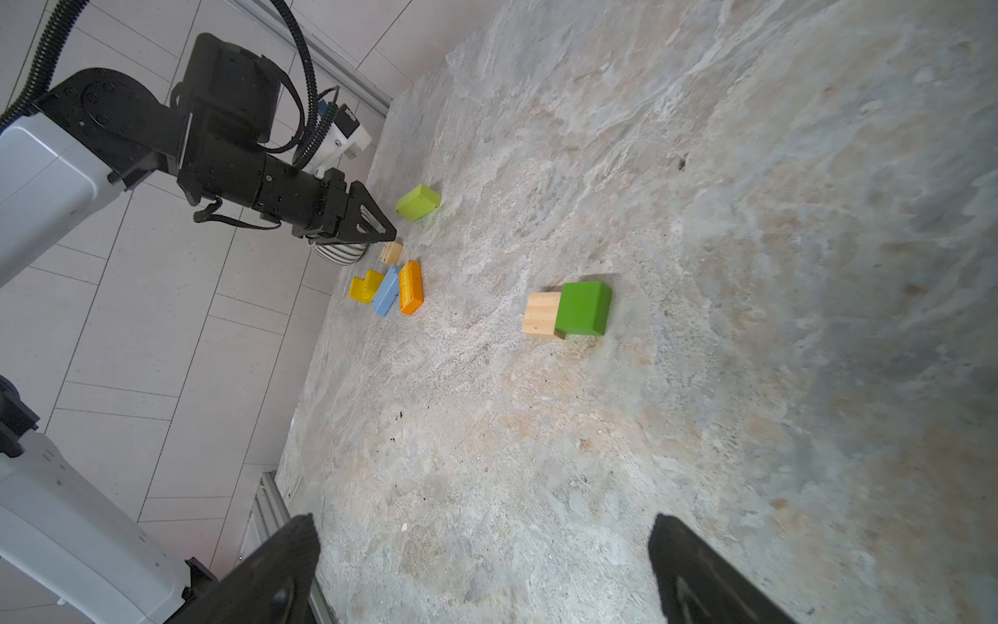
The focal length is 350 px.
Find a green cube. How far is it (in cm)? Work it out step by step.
Pixel: (583, 308)
Edges: (578, 334), (588, 282)
Span in the image = sqrt((588 - 578)^2 + (334 - 282)^2) = 53 px
Actual span: about 3.3 cm
Distance = focal length * actual span / span in the image = 350 * 3.3 / 53 = 21.8 cm
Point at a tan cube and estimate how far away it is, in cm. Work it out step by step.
Pixel: (542, 304)
Edges: (543, 292), (543, 337)
Span in the image = 337 - 292 = 45 px
Actual span: about 3.2 cm
Distance = focal length * actual span / span in the image = 350 * 3.2 / 45 = 24.9 cm
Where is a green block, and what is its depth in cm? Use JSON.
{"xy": [421, 200], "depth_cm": 42.9}
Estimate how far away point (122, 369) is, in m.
0.55
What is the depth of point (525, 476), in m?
0.24
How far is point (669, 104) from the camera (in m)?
0.24
